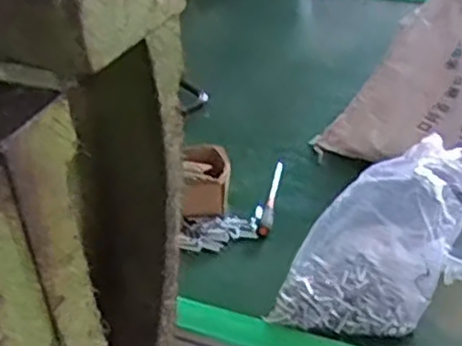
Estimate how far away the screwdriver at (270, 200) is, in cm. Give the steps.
Opposite edges: (282, 162), (261, 238)
Physical size parallel to the image plane ≈ 11.2 cm
Apparent size = √((282 - 261)² + (238 - 162)²) = 79 px
Focal length ≈ 710 px
Distance = focal length · physical size / apparent size = 710 · 11.2 / 79 = 100.7 cm
